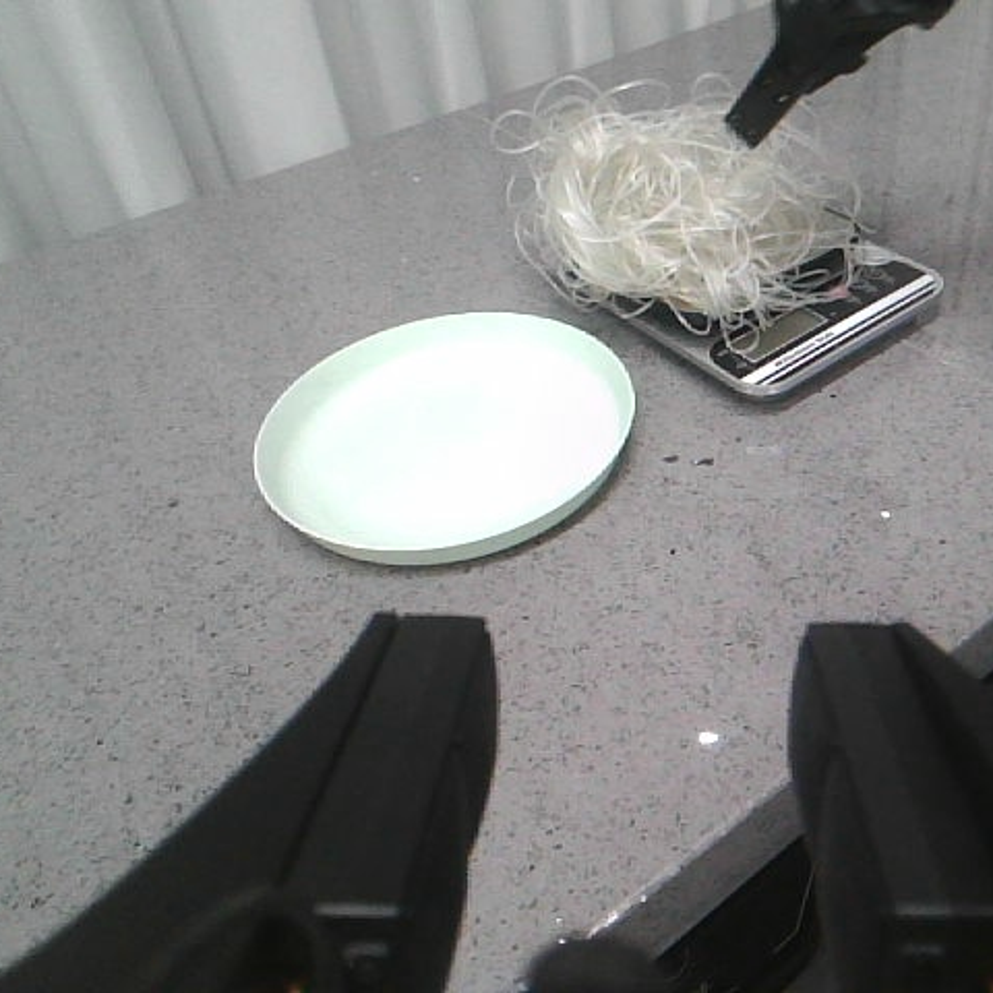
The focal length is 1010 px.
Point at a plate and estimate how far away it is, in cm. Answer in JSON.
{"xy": [447, 435], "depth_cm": 50.6}
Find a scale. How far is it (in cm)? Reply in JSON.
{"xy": [764, 363], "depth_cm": 50.7}
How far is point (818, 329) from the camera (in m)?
0.53
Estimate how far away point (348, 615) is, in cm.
42.4
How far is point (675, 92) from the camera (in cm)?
85.6
